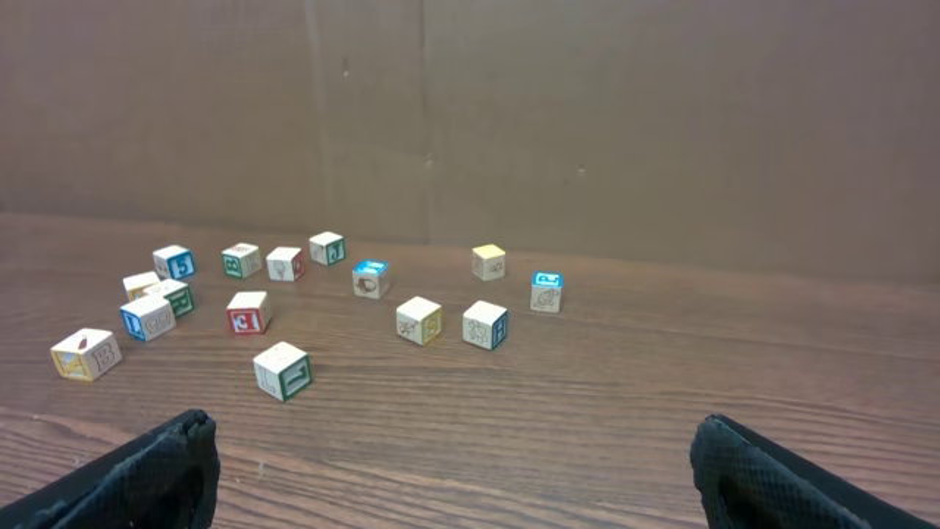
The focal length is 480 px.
- Relative to the pale hammer-printed wooden cube @ (85,353), which way, right or left in the camera view, is the gripper's sideways misalignment?
A: left
B: right
- B: right
- To have a horizontal scan of the image reach the pale hammer-printed wooden cube @ (85,353) only after the hammer-print cube @ (250,313), should it begin at the left or right edge?
A: right
B: left
- A: right
